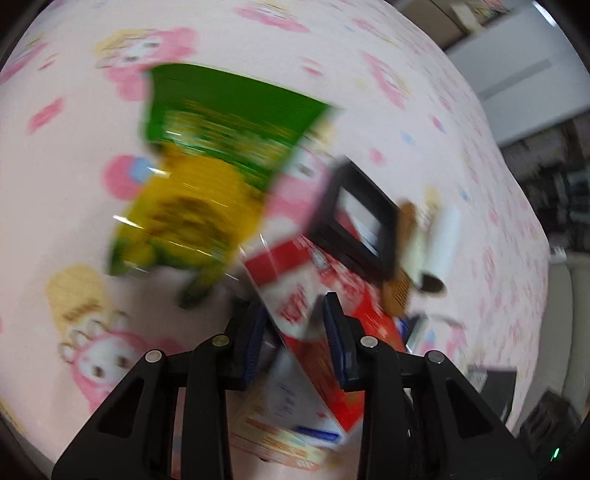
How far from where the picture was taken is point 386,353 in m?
0.07

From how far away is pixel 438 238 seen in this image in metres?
0.20

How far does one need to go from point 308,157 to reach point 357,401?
0.569 feet

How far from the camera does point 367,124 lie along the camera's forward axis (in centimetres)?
19.0

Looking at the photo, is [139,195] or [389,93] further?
[389,93]

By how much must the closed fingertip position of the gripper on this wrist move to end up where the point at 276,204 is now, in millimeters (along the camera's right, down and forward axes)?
(-10, -58, 12)

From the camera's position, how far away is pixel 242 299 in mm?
125

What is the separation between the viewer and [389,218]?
6.57 inches

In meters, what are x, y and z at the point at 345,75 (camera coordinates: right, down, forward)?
(0.054, -0.174, 0.188)

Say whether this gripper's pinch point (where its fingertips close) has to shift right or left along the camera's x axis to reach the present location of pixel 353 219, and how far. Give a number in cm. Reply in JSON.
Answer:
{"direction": "right", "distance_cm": 4.3}

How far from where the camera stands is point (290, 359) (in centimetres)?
11.1

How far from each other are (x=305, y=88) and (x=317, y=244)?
134 millimetres

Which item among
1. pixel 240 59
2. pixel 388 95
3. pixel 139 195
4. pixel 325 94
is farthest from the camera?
pixel 388 95

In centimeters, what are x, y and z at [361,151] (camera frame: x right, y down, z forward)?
(5.8, -7.7, 18.0)

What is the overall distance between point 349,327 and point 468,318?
277 mm

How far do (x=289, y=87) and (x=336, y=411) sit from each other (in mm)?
234

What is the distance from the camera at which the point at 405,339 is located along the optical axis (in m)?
0.18

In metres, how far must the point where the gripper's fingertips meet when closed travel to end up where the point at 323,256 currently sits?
0.03

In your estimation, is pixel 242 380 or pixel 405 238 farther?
pixel 405 238

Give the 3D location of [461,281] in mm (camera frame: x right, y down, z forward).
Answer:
(219, 53, 234)

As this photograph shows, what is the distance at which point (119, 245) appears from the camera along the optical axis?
0.09 meters

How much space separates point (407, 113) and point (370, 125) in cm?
9.6

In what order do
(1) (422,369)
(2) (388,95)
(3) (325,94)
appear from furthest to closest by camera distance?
(2) (388,95) > (3) (325,94) > (1) (422,369)

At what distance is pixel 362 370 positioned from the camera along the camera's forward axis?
0.07 m

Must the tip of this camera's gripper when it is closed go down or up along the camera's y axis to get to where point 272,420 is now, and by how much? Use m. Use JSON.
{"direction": "down", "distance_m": 0.070}

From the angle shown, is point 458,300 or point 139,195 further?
point 458,300

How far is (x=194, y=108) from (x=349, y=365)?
14.0 centimetres
